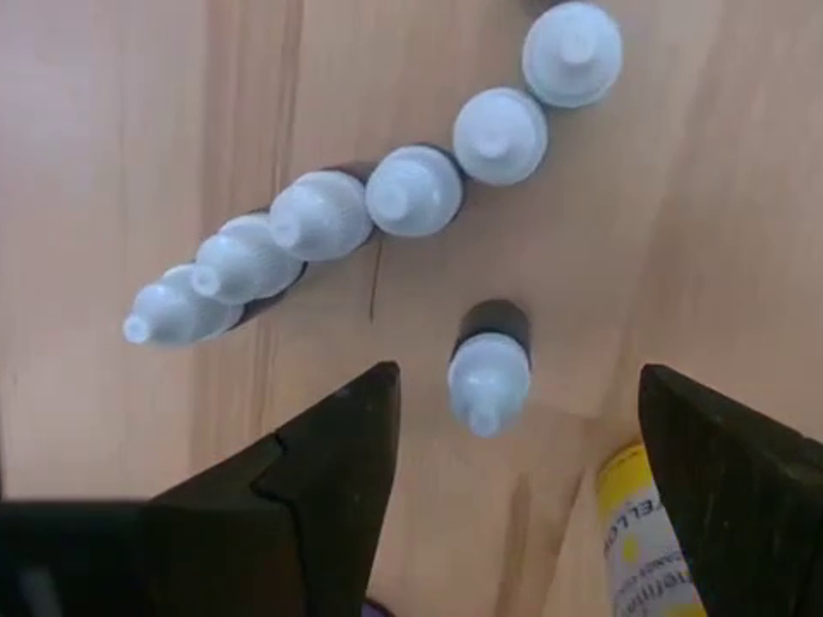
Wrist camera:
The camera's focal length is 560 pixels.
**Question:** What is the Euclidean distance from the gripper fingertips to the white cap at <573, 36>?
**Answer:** About 66 millimeters.

